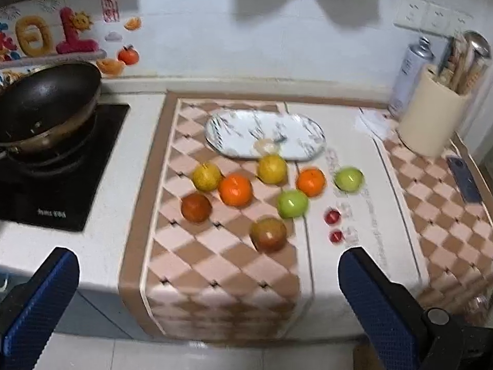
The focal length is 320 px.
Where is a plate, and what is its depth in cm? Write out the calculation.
Location: (265, 135)
Endpoints: (204, 131), (326, 138)
Apparent size = √((326 - 204)² + (138 - 131)²) = 122 px
True size ≈ 28.7 cm
Depth = focal length × true size / apparent size = 320 × 28.7 / 122 = 75.3 cm
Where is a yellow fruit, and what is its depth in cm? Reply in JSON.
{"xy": [207, 176], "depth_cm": 60.7}
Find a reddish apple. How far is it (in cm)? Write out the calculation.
Location: (268, 234)
Endpoints: (252, 241), (287, 227)
Apparent size = √((287 - 252)² + (241 - 227)²) = 38 px
True size ≈ 6.4 cm
Depth = focal length × true size / apparent size = 320 × 6.4 / 38 = 53.9 cm
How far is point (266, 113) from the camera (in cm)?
76.3
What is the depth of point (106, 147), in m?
0.72
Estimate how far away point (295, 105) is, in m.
0.83
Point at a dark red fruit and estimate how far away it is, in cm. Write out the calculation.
Location: (196, 208)
Endpoints: (180, 208), (212, 208)
Apparent size = 212 - 180 = 32 px
True size ≈ 5.8 cm
Depth = focal length × true size / apparent size = 320 × 5.8 / 32 = 58.0 cm
